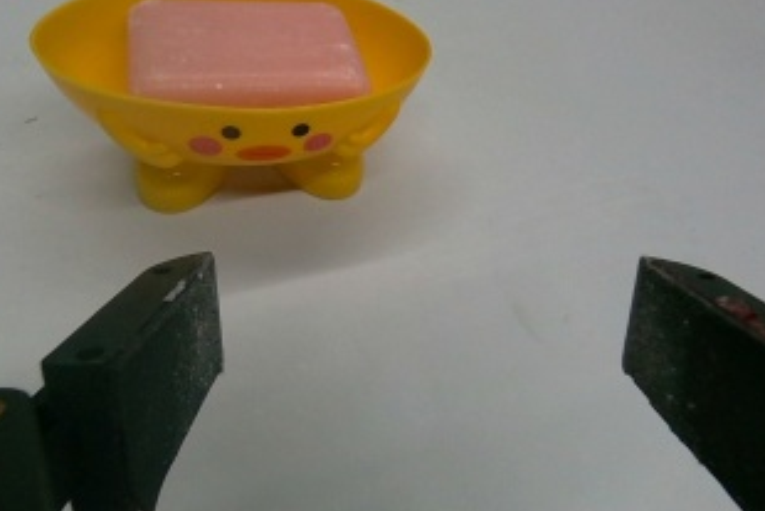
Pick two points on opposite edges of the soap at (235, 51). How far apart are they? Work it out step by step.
Actual size: about 7.3 cm
Opposite edges: (129, 51), (359, 51)
Size in pixels = 359 - 129 = 230 px
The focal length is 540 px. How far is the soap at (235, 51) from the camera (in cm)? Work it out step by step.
Distance = focal length * actual size / size in pixels = 540 * 7.3 / 230 = 17.1 cm
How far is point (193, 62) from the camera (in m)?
0.17
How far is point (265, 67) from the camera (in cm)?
17.0
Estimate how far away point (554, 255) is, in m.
0.22
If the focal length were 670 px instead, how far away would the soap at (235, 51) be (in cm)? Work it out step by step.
Distance = focal length * actual size / size in pixels = 670 * 7.3 / 230 = 21.3 cm
